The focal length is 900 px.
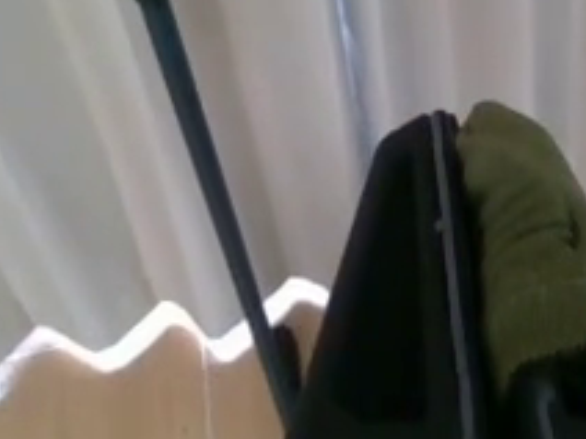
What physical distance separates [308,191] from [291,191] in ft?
0.085

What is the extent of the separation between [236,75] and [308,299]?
428mm

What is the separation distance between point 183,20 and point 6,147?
24.2 centimetres

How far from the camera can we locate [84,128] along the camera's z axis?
1.049 meters

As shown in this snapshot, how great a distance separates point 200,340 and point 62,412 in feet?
0.693

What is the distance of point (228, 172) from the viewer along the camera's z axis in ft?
3.703

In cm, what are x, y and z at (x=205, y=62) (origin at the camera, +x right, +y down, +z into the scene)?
(-9.4, -17.5, 100.0)

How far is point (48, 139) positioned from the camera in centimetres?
103.3

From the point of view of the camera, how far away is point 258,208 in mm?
1203

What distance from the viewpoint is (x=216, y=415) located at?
1.266m

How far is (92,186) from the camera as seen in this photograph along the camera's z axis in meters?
1.117

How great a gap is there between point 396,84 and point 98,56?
32.1 centimetres

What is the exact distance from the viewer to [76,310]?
1.272 metres

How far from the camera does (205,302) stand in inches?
50.61

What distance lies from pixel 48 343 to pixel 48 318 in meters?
0.071

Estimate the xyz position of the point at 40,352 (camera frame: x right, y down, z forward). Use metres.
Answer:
(-0.366, 0.191, 1.375)

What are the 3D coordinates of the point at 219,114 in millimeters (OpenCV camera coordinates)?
(-84, -125, 1063)

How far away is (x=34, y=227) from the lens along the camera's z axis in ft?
3.687
